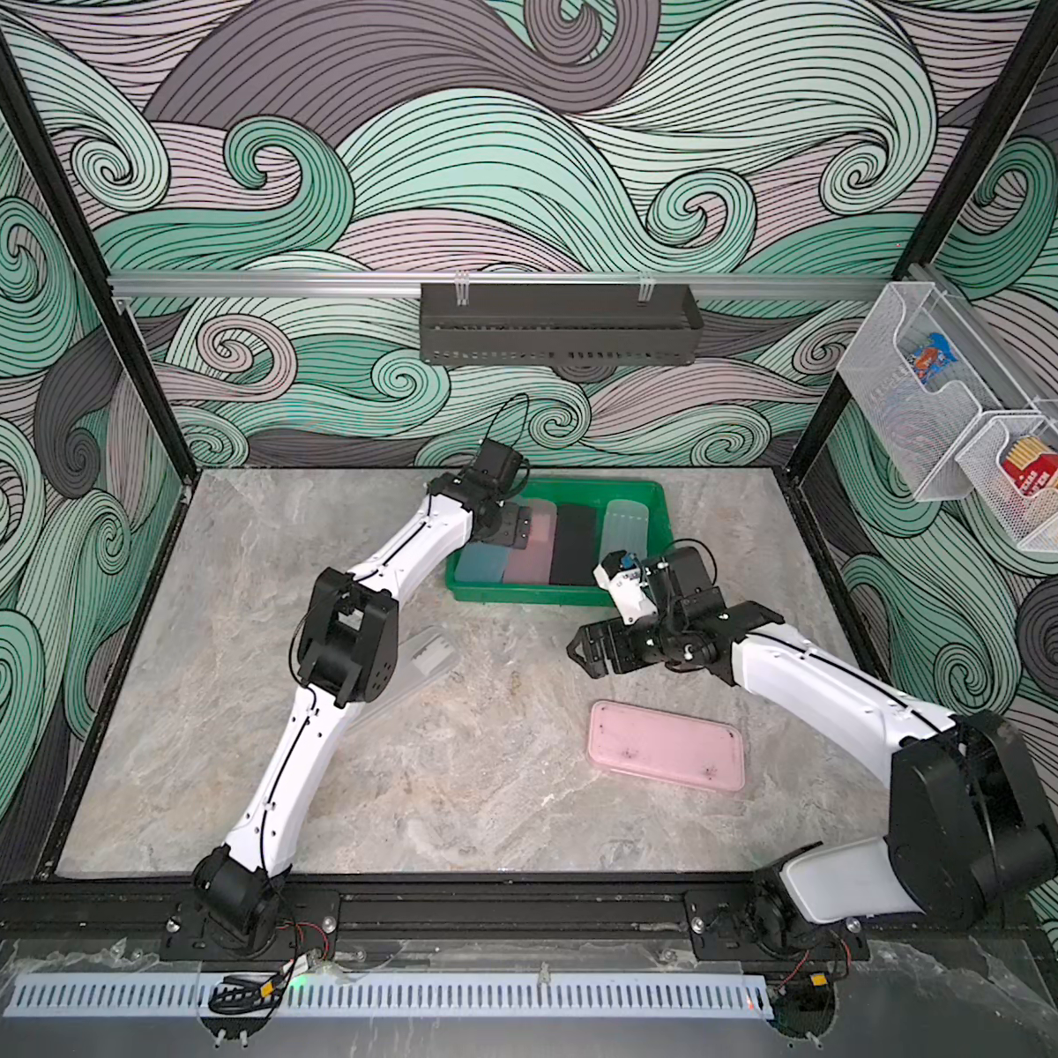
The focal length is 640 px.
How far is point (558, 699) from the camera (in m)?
0.94
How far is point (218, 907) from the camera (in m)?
0.65
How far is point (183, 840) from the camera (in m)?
0.82
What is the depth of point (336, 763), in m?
0.88
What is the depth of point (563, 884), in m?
0.79
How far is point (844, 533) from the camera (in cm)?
113.7
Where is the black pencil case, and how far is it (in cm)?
(575, 543), 110.6 cm
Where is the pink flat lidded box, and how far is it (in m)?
(703, 753), 0.855 m
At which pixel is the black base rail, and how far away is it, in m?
(327, 924), 0.744 m
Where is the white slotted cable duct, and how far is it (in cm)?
(711, 994), 71.1 cm
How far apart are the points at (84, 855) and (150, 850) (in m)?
0.08
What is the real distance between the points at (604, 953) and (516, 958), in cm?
10.1
